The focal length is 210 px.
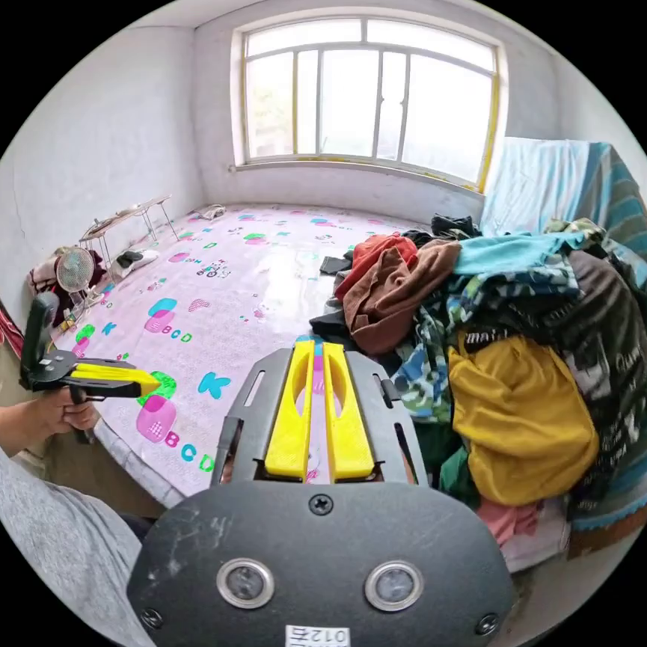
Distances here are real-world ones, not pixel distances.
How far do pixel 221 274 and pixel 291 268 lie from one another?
34.7 cm

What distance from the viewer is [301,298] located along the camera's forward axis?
0.817 m

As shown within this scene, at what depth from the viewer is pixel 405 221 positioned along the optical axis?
5.656 ft

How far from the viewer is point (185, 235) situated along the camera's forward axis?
1419 mm

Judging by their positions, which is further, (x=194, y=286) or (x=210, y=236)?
(x=210, y=236)

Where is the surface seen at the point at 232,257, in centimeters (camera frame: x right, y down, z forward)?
(-50.3, -37.4, 108.3)

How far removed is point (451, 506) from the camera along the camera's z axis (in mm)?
35

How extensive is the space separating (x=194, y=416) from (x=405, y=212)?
2.101m

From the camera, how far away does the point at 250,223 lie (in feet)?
5.028

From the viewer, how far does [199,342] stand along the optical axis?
63.1 centimetres

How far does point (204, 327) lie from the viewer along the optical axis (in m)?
0.687

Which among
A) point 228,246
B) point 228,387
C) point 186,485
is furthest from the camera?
point 228,246

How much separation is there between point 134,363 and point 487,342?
3.357ft

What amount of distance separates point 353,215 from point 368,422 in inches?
75.71

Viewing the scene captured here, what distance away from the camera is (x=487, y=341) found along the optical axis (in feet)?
1.146

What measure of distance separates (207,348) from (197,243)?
41.70 inches

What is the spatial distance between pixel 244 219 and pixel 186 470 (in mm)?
1806

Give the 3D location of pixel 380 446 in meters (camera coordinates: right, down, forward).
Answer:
(0.019, 0.040, 0.060)

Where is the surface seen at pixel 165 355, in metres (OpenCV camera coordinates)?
(-0.533, 0.099, 0.583)

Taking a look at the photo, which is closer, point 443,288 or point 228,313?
point 443,288

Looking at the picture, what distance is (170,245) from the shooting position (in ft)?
4.202

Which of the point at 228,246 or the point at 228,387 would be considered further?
the point at 228,246

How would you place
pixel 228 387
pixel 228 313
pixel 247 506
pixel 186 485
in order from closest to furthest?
pixel 247 506, pixel 186 485, pixel 228 387, pixel 228 313
